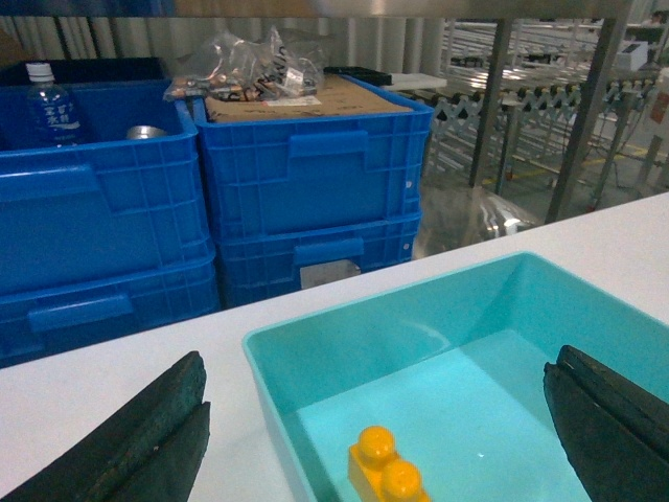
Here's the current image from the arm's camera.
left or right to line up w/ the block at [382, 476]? right
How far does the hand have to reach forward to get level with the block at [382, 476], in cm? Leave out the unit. 9.1
